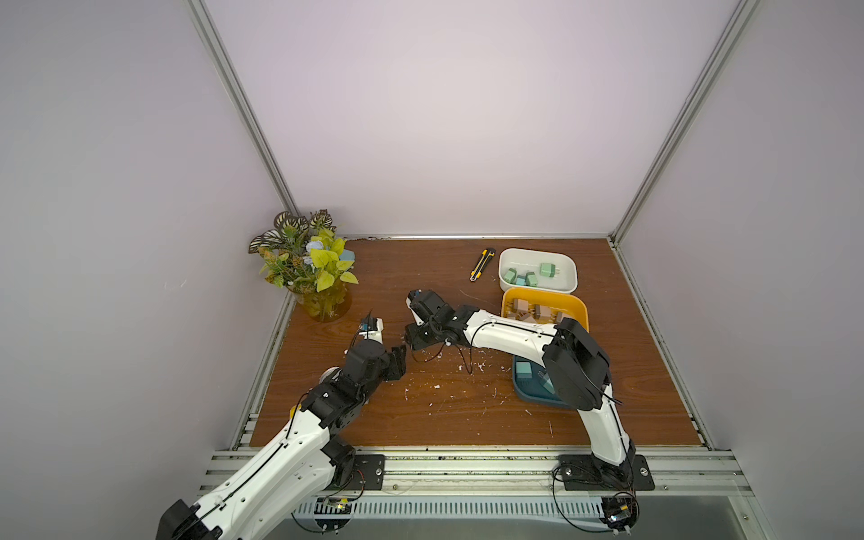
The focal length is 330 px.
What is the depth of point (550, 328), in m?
0.551
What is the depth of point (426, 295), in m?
0.712
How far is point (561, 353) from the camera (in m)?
0.508
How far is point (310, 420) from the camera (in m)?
0.538
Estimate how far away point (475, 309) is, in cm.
67.5
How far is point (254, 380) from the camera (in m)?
0.947
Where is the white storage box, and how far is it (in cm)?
(533, 269), 111.1 cm
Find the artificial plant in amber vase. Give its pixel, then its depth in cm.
(315, 263), 81.9 cm
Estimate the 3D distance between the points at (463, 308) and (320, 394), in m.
0.315
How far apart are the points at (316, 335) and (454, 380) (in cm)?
43.9
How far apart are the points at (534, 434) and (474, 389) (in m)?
0.179
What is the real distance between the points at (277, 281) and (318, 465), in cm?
44.4
